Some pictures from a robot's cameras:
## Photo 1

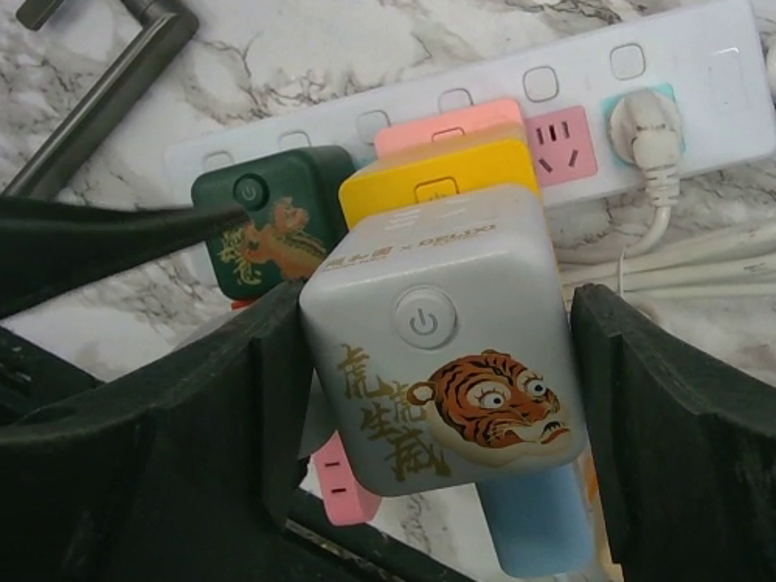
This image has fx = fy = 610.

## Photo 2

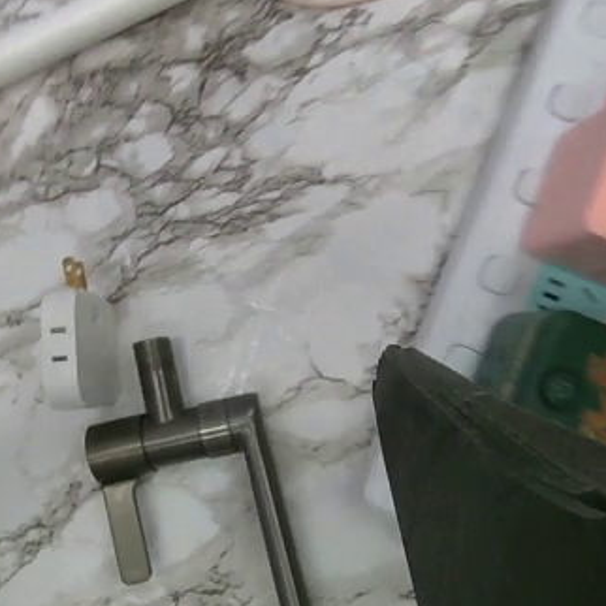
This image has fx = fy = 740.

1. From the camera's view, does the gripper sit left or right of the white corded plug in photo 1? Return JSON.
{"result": "left"}
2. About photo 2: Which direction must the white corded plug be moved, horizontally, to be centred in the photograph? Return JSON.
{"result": "right"}
